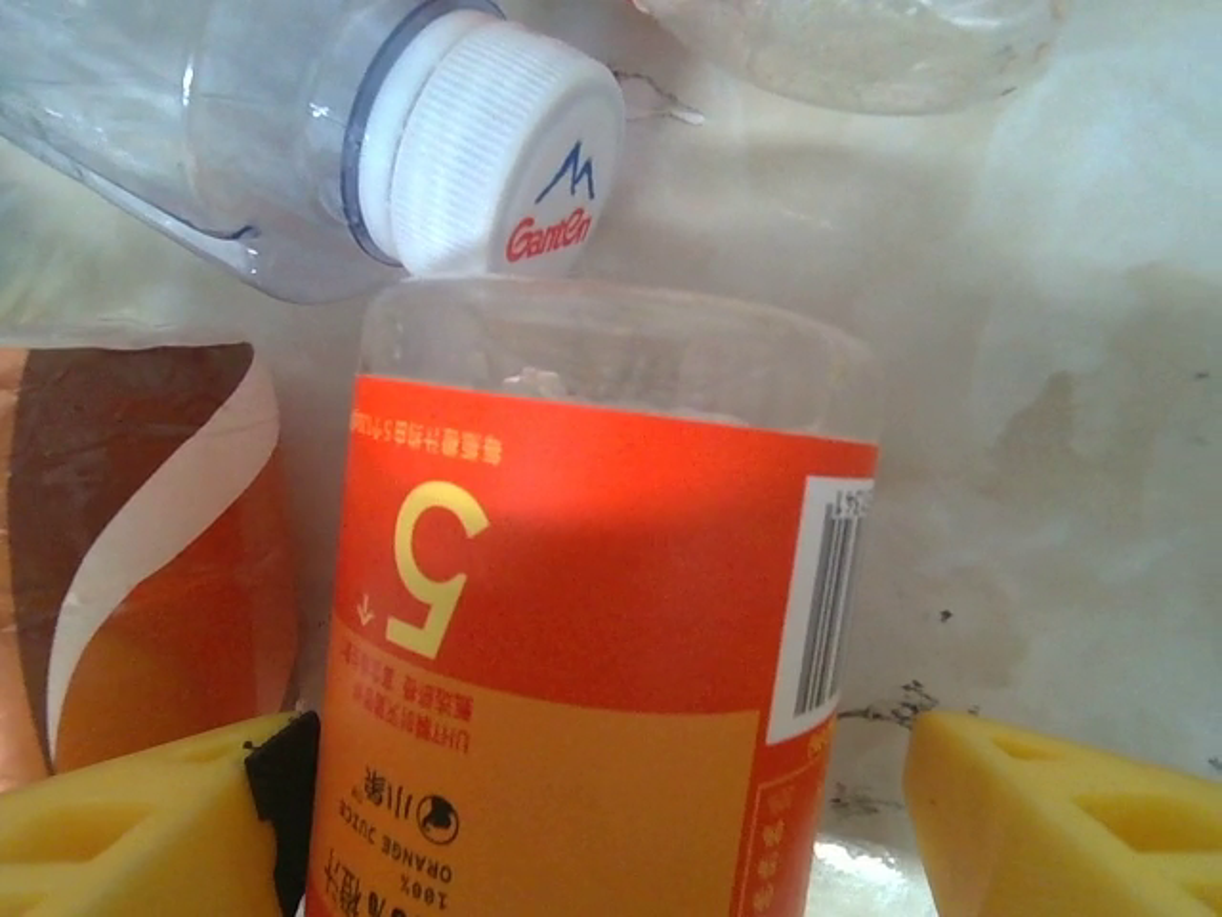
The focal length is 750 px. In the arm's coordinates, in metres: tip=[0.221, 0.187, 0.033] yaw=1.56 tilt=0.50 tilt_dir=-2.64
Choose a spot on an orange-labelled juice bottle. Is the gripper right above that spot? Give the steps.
Orange-labelled juice bottle: pixel (575, 633)
Where the gripper would land: (616, 750)
Gap right in the picture: about 0.005 m (measured parallel to the ground, though from here the point appears left of the landing spot)
Gap up in the picture: about 0.022 m
Picture right, in the arm's axes = (cos(yaw), sin(yaw)) = (cos(1.56), sin(1.56)) = (0.011, 1.000)
Picture up, in the arm's axes = (-sin(yaw), cos(yaw)) = (-1.000, 0.011)
Move = gap right * picture right + gap up * picture up = 0.005 * (0.011, 1.000) + 0.022 * (-1.000, 0.011) = (-0.022, 0.005) m
New position = tip + move = (0.221, 0.187) + (-0.022, 0.005) = (0.199, 0.192) m
Length of the move = sqrt((-0.022)^2 + 0.005^2) = 0.023 m
Lined up (within 0.02 m)? 0.023 >= 0.02, so no
